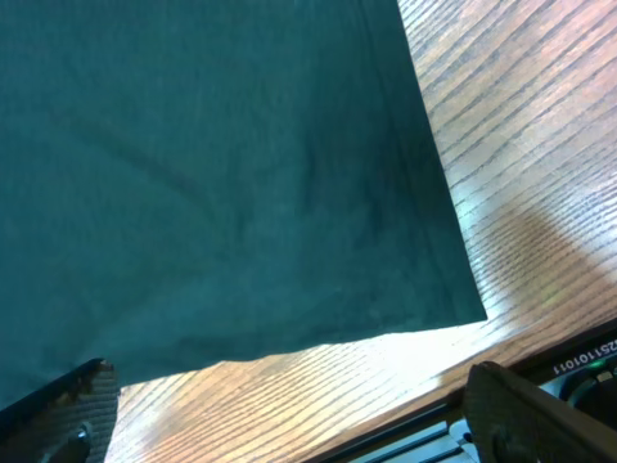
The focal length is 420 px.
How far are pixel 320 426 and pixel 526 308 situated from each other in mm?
181

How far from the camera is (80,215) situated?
0.28 m

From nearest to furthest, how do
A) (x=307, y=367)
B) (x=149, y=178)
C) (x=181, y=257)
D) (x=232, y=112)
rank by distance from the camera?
(x=232, y=112) < (x=149, y=178) < (x=181, y=257) < (x=307, y=367)

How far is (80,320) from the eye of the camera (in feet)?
1.05

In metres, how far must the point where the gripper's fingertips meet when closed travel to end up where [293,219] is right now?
0.17

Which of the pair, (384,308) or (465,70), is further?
(384,308)

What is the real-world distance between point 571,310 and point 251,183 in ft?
0.70

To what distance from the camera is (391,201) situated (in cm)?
24.9

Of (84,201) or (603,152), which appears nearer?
(603,152)

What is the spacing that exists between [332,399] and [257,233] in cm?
14.8

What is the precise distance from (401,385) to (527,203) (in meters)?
0.15

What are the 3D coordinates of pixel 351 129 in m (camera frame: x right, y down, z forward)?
(0.024, -0.057, 0.235)

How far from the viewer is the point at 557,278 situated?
258 millimetres

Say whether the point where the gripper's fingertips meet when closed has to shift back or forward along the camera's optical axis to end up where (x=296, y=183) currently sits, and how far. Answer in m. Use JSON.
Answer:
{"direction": "forward", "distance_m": 0.157}

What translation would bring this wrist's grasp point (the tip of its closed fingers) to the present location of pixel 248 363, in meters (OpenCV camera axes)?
(-0.042, 0.067, 0.225)

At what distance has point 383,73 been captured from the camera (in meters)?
0.22

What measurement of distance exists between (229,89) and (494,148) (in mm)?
150

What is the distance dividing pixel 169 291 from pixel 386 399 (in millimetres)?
181

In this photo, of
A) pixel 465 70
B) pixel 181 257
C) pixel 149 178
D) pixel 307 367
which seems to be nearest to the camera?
pixel 465 70

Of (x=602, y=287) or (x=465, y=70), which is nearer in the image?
(x=465, y=70)

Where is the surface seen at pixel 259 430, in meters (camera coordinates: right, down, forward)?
(-0.042, 0.167, 0.349)

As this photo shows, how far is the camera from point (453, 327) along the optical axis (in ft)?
0.92

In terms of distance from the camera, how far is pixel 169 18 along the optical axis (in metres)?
0.22

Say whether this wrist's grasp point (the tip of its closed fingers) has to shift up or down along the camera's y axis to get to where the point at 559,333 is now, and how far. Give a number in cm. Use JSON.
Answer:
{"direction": "down", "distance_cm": 2.7}

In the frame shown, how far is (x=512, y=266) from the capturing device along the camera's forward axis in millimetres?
259

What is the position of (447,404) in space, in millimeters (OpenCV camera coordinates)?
(96, 119, 290)

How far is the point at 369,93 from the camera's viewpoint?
0.742ft
